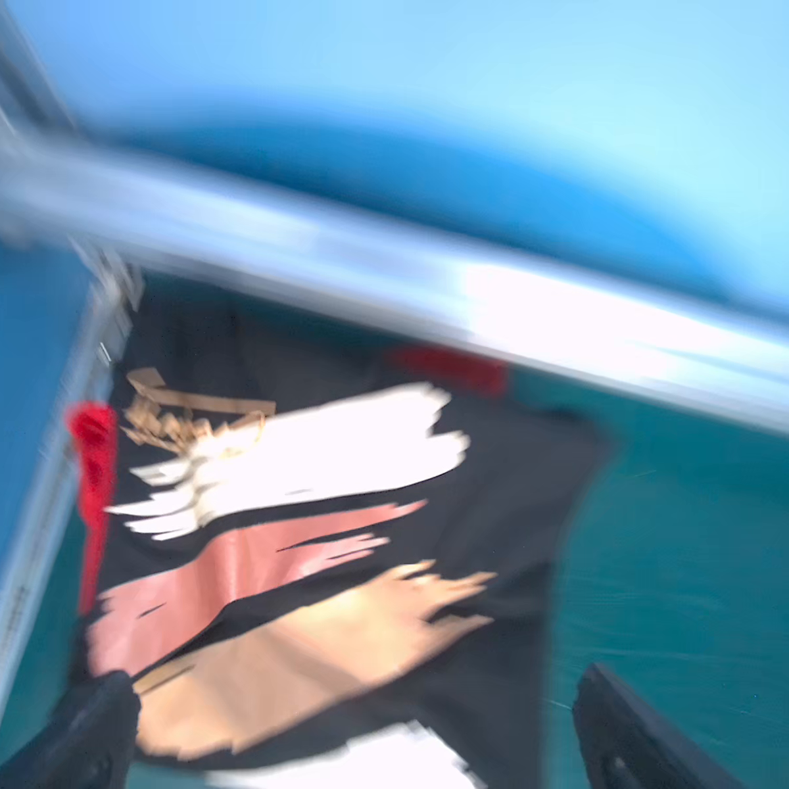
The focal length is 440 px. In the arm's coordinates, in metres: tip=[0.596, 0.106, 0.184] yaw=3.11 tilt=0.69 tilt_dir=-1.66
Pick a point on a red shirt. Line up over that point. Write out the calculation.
Red shirt: at (93, 465)
Spot straight below the gripper: (340, 572)
Error right in the image ≈ -0.126 m
Error up in the image ≈ 0.051 m
Image right, in the arm's axes = (cos(yaw), sin(yaw)) = (cos(3.11), sin(3.11)) = (-1.000, 0.032)
Image up, in the arm's axes = (-sin(yaw), cos(yaw)) = (-0.032, -1.000)
Move = error right × image right + error up × image up = -0.126 × (-1.000, 0.032) + 0.051 × (-0.032, -1.000) = (0.124, -0.055) m
Goal = tip + move = (0.596, 0.106) + (0.124, -0.055) = (0.720, 0.051) m
Length of the move = √(0.124² + (-0.055)²) = 0.136 m
Lined up already (within 0.02 m)? 0.136 ≥ 0.02, so no
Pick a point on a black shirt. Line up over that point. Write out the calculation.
Black shirt: at (344, 511)
Spot straight below the gripper: (340, 572)
Error right in the image ≈ 0.002 m
Error up in the image ≈ 0.029 m
Image right, in the arm's axes = (cos(yaw), sin(yaw)) = (cos(3.11), sin(3.11)) = (-1.000, 0.032)
Image up, in the arm's axes = (-sin(yaw), cos(yaw)) = (-0.032, -1.000)
Move = error right × image right + error up × image up = 0.002 × (-1.000, 0.032) + 0.029 × (-0.032, -1.000) = (-0.003, -0.029) m
Goal = tip + move = (0.596, 0.106) + (-0.003, -0.029) = (0.593, 0.077) m
Length of the move = √((-0.003)² + (-0.029)²) = 0.029 m
Lined up already (within 0.02 m)? 0.029 ≥ 0.02, so no
